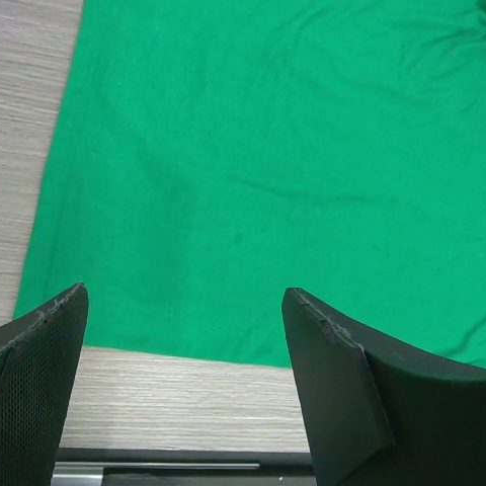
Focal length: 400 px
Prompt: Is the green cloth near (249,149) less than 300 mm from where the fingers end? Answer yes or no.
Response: Yes.

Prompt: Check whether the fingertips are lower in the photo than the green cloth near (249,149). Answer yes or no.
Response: Yes.

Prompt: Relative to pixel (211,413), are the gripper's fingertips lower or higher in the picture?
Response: Higher.

